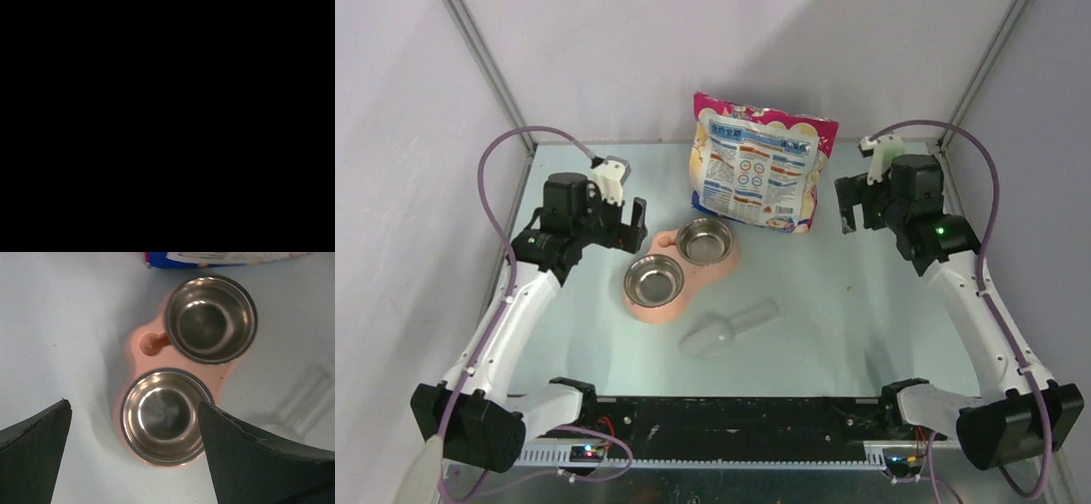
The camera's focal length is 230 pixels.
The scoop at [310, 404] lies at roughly 14 inches from the camera.
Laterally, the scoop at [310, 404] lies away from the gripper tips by 11 inches to the right.
